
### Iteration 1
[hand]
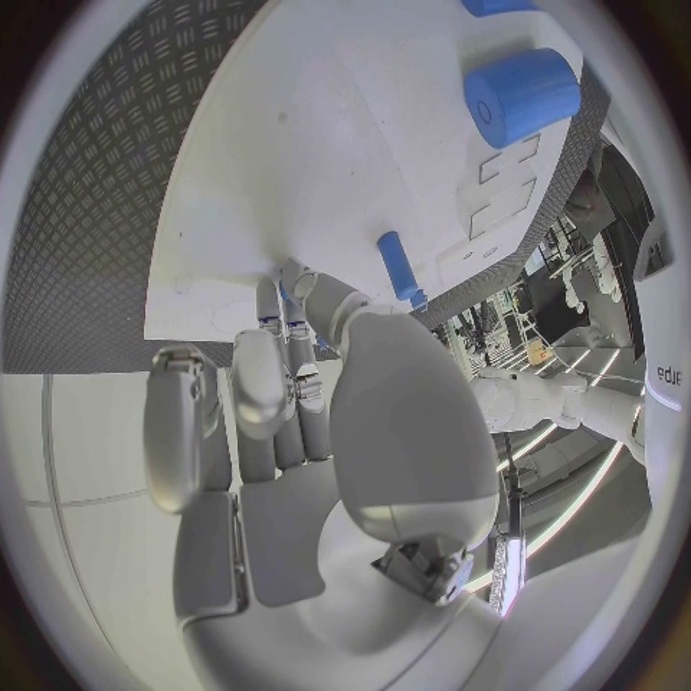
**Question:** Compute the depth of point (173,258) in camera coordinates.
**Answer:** About 9.1 cm.

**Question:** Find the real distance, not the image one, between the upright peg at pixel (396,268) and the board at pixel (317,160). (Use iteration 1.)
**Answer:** About 7.3 cm.

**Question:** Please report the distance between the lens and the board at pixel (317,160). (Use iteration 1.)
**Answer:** About 7.8 cm.


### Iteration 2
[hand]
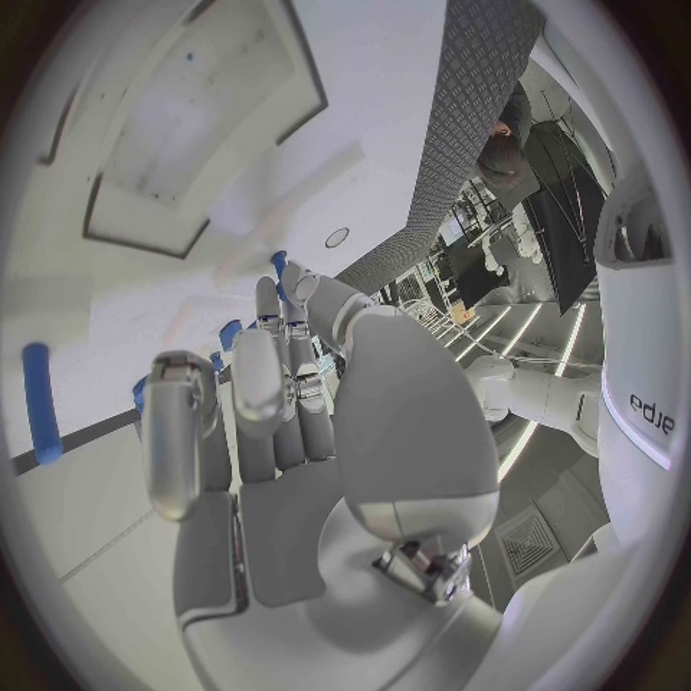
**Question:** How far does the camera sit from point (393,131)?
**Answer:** About 8.0 cm.

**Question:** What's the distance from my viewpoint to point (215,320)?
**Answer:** About 14.9 cm.

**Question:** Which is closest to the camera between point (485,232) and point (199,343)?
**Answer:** Point (199,343).


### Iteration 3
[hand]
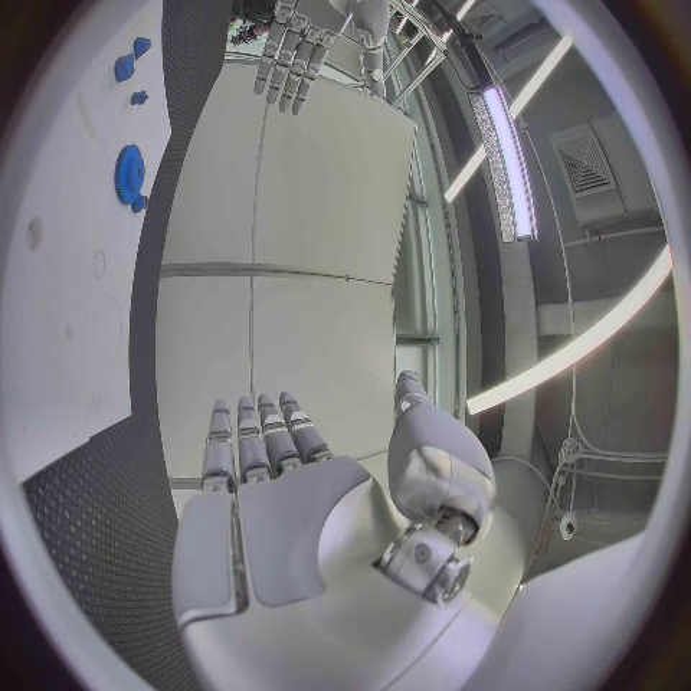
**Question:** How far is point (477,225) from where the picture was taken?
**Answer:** About 153.7 cm.

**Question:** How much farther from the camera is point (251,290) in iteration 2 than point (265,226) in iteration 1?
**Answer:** 4.3 cm.

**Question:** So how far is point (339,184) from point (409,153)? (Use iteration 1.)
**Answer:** About 4.3 cm.

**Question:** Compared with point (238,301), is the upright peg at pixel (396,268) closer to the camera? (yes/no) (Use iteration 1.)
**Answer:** Yes.

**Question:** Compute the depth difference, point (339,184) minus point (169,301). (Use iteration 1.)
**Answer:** About -2.3 cm.

